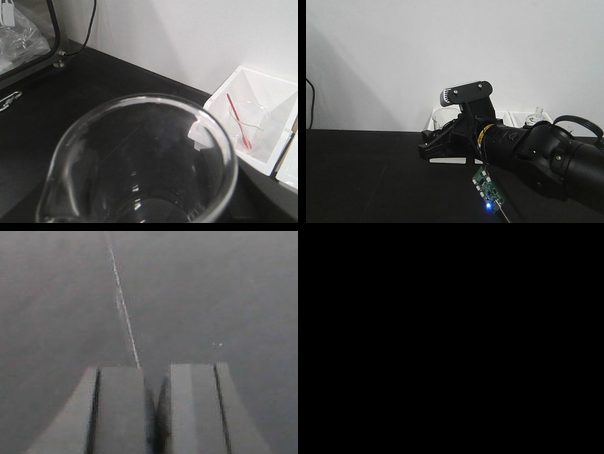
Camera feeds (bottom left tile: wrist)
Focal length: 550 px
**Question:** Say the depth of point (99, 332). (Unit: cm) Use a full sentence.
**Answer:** Point (99, 332) is at a depth of 33.1 cm.

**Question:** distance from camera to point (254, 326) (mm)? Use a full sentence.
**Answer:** In camera coordinates, point (254, 326) has a depth of 326 mm.

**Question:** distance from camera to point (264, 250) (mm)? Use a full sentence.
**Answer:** Point (264, 250) lies at roughly 377 mm from the camera.

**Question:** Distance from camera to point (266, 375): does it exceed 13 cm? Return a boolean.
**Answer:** true

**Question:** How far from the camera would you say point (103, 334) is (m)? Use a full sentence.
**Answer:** The distance from the camera to point (103, 334) is 0.330 m.

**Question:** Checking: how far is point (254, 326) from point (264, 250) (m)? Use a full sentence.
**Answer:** A straight line from point (254, 326) to point (264, 250) would be 0.077 m long.

